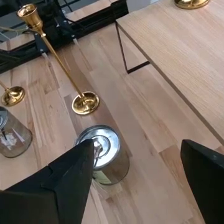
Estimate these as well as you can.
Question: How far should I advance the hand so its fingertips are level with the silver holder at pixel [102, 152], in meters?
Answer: Approx. 0.171 meters.

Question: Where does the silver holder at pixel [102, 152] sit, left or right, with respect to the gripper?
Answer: Easy: left.

